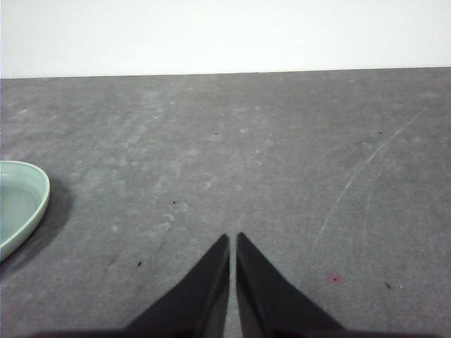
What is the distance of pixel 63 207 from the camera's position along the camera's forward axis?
337mm

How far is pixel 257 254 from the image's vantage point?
10.2 centimetres

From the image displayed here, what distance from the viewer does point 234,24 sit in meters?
0.636

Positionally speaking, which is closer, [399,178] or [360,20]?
[399,178]

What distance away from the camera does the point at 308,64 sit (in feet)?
2.183

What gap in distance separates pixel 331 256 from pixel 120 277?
170 millimetres

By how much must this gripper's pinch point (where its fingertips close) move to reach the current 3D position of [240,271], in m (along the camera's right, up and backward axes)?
(0.002, -0.004, 0.021)

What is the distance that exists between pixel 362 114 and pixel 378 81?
0.160m

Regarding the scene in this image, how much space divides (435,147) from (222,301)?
15.48 inches

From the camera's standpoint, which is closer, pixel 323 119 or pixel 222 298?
pixel 222 298

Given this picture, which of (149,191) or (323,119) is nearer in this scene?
(149,191)

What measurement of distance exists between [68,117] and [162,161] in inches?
9.83

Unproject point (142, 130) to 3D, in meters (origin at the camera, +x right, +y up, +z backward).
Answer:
(-0.135, 0.057, -0.486)

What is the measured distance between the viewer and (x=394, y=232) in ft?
0.920

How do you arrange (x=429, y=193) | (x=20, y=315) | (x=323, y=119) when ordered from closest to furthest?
(x=20, y=315)
(x=429, y=193)
(x=323, y=119)

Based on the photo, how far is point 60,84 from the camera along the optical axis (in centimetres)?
69.8

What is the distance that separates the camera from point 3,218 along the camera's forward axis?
321mm

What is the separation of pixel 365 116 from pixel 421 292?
1.005ft

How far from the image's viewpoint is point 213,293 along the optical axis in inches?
3.23

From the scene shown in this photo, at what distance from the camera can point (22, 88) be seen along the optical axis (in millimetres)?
693

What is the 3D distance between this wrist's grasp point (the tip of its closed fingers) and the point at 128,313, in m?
0.146

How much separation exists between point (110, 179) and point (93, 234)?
96 mm

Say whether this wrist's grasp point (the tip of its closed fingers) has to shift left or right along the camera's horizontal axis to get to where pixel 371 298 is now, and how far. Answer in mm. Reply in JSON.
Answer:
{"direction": "right", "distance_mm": 99}

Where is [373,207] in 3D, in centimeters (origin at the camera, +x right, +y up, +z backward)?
(13.8, -3.8, -31.0)

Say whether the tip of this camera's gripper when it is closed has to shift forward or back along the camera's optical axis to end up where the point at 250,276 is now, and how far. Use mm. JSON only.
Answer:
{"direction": "back", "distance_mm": 35}

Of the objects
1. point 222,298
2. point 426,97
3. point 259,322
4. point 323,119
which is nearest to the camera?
point 259,322

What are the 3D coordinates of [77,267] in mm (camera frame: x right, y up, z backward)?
(-128, -83, -265)
